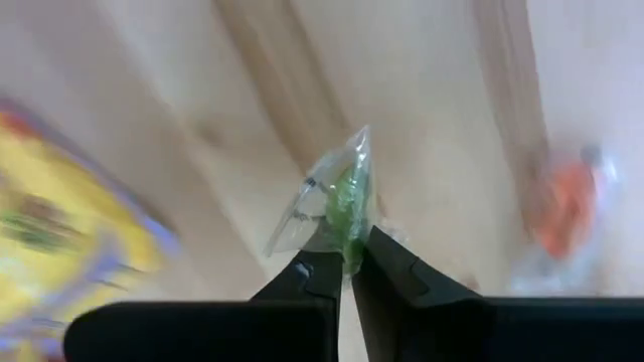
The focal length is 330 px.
Q1. Distance from the orange sweet at pixel <564, 205> to point <575, 142>?
A1. 2.9 cm.

Q2. What's nearer the camera in this picture, the orange sweet at pixel <564, 205> or point <593, 43>?
A2. Point <593, 43>.

Q3. How much depth separates point <381, 243> from point <575, 142>?
A3. 4.8 cm.

Q4. Is point <182, 58> more than 7.6 cm from where the picture was taken?
A4. Yes.

Q5. Can you tell how far point <20, 254> is from the camera?
A5. 11.5 cm.

Q6. Compute the norm of the vector from point <381, 243> to point <593, 43>.
A6. 11.3 cm.

Q7. Checking: how far is point <106, 238> from my camera right now?
A7. 11.9 cm.

Q8. Give the depth of point <104, 81> relative to the camera.
A8. 11.1 cm.

